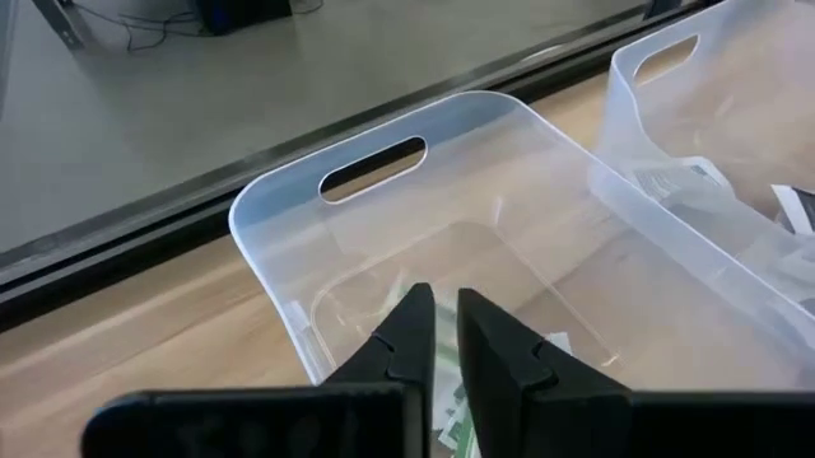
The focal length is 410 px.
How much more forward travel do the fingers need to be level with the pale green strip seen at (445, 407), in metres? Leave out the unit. 0.045
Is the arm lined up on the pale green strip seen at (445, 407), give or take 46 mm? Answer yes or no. No.
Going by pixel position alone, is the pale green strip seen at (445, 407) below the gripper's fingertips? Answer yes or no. Yes.
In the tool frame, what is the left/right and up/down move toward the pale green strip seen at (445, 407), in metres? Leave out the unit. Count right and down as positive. 0.004, 0.076
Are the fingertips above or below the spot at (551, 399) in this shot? Above.
